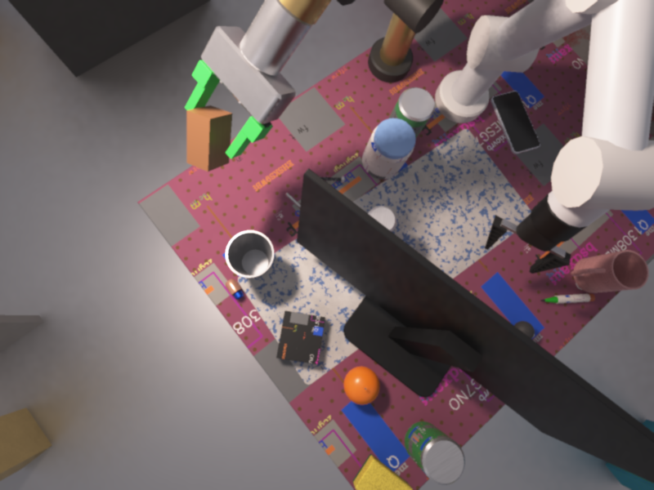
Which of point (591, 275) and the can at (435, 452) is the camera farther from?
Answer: Point (591, 275)
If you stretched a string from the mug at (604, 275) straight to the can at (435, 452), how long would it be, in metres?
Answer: 0.481 m
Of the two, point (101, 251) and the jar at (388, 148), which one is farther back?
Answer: Point (101, 251)
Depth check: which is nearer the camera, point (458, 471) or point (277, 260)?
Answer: Point (458, 471)
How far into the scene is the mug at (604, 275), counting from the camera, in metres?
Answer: 0.763 m
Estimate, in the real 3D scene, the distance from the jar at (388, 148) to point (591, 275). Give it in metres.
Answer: 0.499 m
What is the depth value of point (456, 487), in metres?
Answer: 1.513 m
